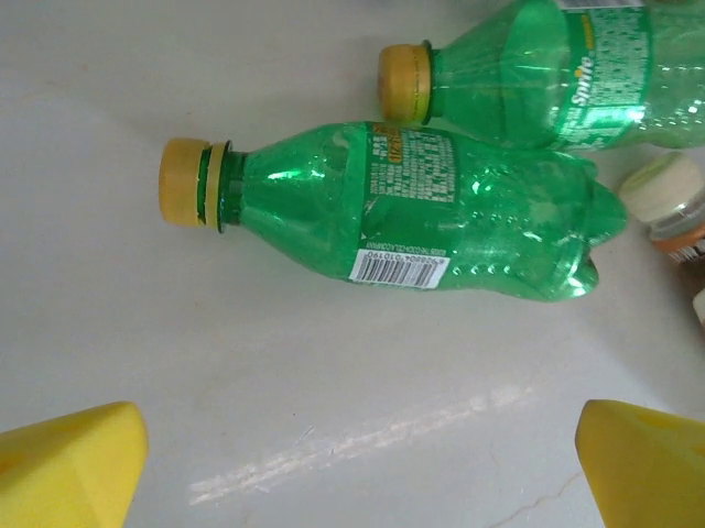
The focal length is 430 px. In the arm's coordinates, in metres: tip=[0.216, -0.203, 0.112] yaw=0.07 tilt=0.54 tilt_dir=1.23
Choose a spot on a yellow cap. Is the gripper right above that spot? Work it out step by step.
Yellow cap: pixel (404, 63)
Going straight down, the gripper lands at: (309, 354)
Error right in the image ≈ 0.034 m
Error up in the image ≈ 0.114 m
Image right, in the arm's axes = (cos(yaw), sin(yaw)) = (cos(0.07), sin(0.07)) = (0.998, 0.070)
Image up, in the arm's axes = (-sin(yaw), cos(yaw)) = (-0.070, 0.998)
Move = error right × image right + error up × image up = 0.034 × (0.998, 0.070) + 0.114 × (-0.070, 0.998) = (0.026, 0.116) m
New position = tip + move = (0.216, -0.203) + (0.026, 0.116) = (0.242, -0.087) m
Length of the move = √(0.026² + 0.116²) = 0.119 m
Lined up (within 0.02 m)? 0.119 ≥ 0.02, so no
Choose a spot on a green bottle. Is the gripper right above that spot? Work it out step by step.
Green bottle: pixel (366, 202)
Going straight down, the gripper lands at: (309, 354)
Error right in the image ≈ 0.011 m
Error up in the image ≈ 0.054 m
Image right, in the arm's axes = (cos(yaw), sin(yaw)) = (cos(0.07), sin(0.07)) = (0.998, 0.070)
Image up, in the arm's axes = (-sin(yaw), cos(yaw)) = (-0.070, 0.998)
Move = error right × image right + error up × image up = 0.011 × (0.998, 0.070) + 0.054 × (-0.070, 0.998) = (0.007, 0.055) m
New position = tip + move = (0.216, -0.203) + (0.007, 0.055) = (0.223, -0.148) m
Length of the move = √(0.007² + 0.055²) = 0.055 m
Lined up (within 0.02 m)? 0.055 ≥ 0.02, so no
